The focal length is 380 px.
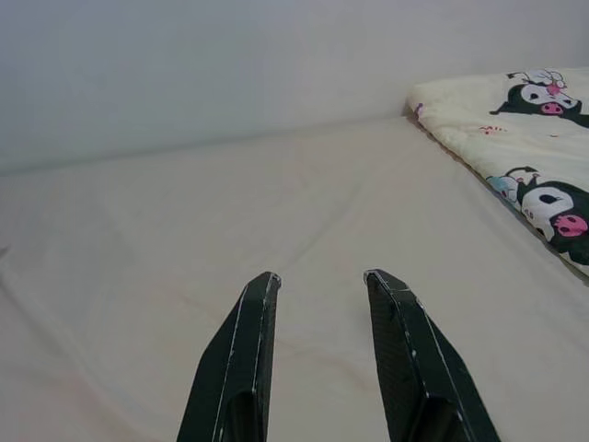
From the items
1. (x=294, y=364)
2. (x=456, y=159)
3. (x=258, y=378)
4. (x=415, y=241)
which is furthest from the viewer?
(x=456, y=159)

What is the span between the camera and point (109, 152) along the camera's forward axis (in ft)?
2.951

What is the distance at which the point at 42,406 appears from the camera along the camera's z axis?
441mm

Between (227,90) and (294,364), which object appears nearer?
(294,364)

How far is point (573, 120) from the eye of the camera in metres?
0.856

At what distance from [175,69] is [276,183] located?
0.342m

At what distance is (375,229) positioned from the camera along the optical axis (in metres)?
0.656

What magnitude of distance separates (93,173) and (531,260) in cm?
88.2

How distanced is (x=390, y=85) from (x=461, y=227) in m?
0.481

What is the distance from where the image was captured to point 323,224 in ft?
2.218

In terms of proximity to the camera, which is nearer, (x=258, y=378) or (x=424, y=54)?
(x=258, y=378)

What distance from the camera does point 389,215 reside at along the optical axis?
0.686m

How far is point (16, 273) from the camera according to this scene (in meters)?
0.615

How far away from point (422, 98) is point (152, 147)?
0.681 meters

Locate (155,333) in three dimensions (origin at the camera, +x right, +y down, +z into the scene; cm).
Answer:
(-19.0, 15.3, 50.9)

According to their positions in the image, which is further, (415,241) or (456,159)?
(456,159)

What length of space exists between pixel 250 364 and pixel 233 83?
87.9cm

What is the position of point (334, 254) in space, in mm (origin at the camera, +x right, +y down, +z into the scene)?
(62, 56, 612)

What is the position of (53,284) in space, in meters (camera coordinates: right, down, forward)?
(-0.378, 0.101, 0.589)

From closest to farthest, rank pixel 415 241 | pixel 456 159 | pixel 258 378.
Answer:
pixel 258 378
pixel 415 241
pixel 456 159

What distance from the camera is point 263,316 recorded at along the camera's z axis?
0.085 m

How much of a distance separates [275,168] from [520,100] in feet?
2.046

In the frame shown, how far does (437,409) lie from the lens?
0.221ft
